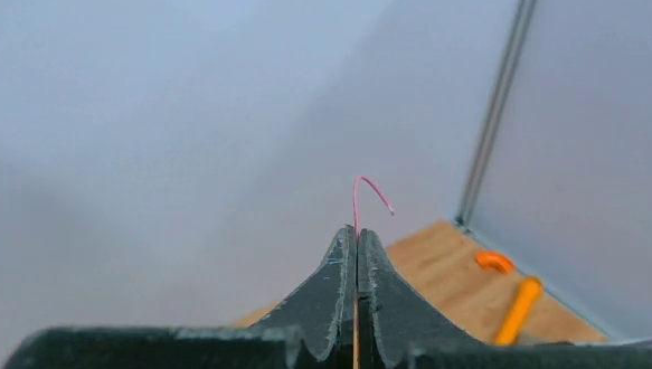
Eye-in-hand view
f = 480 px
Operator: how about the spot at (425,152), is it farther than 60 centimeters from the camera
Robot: yep
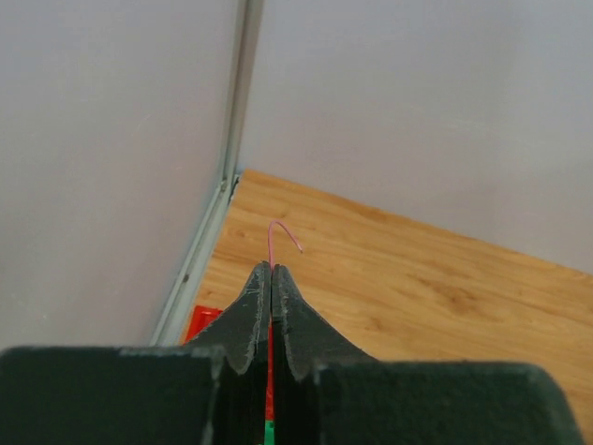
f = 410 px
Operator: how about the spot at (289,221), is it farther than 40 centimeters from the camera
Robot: yep
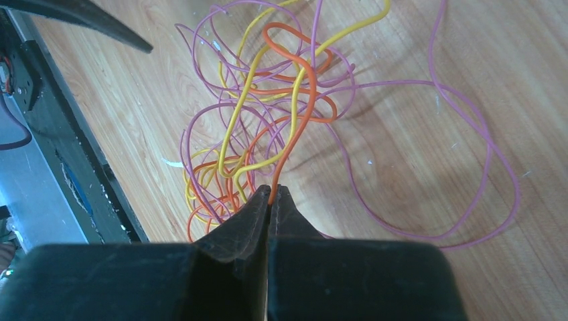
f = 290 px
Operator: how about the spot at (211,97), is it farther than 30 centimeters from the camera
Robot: nope
